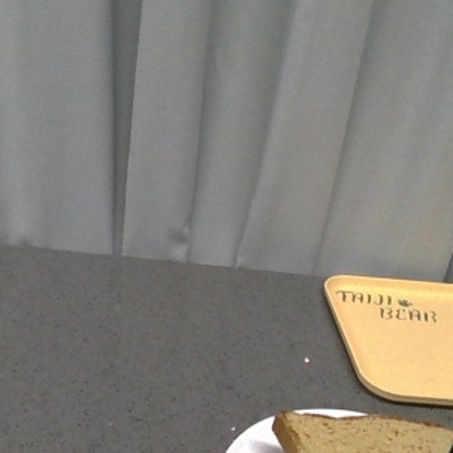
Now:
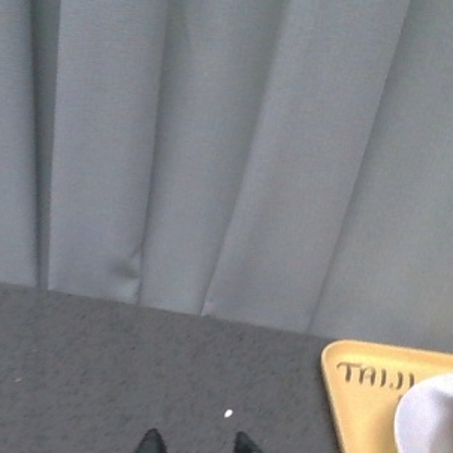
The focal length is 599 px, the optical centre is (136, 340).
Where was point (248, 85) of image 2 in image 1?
[263, 100]
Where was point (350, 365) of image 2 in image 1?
[345, 292]
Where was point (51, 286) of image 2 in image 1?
[124, 253]
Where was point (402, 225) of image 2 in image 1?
[374, 189]
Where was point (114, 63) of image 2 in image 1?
[172, 91]
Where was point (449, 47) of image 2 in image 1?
[394, 67]
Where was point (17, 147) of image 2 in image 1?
[102, 152]
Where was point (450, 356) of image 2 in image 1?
[417, 282]
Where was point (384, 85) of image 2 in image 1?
[354, 95]
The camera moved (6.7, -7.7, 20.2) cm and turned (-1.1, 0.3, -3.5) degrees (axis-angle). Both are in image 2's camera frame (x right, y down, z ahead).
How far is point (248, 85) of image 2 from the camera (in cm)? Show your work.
In image 1: (263, 100)
Lens distortion: small
With the camera's turn undone = (263, 100) rotated by (1.1, -0.3, 3.5) degrees = (276, 95)
Shift in x = 276 - 248 = 28 px
Pixels from centre = 276 - 136 = 140 px
Depth = (focal length * move right - pixels from centre * move ahead) / shift = (599 * 6.7 - 140 * 20.2) / 28 = (4013.3 - 2828) / 28 = 1185.3 / 28 = 42.3 cm
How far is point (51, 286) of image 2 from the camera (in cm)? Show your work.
In image 1: (124, 253)
Lens distortion: small
With the camera's turn undone = (124, 253) rotated by (1.1, -0.3, 3.5) degrees = (127, 241)
Shift in x = 127 - 51 = 76 px
Pixels from centre = 127 - 136 = -9 px
Depth = (focal length * move right - pixels from centre * move ahead) / shift = (599 * 6.7 - (-9) * 20.2) / 76 = (4013.3 - (-181.8)) / 76 = 4195.1 / 76 = 55.2 cm
